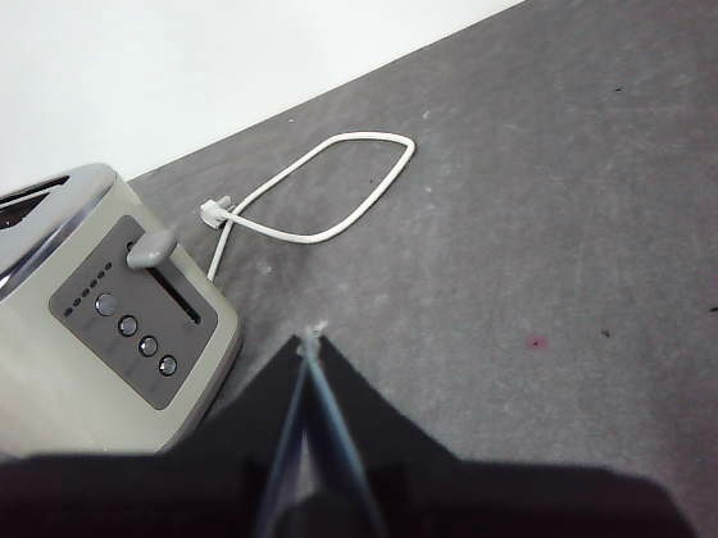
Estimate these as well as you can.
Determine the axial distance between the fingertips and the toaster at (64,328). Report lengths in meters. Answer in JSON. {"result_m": 0.178}
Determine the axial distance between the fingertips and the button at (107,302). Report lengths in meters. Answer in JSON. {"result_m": 0.202}
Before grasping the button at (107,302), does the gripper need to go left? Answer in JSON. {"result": true}
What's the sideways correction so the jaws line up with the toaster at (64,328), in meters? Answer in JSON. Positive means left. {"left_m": 0.146}
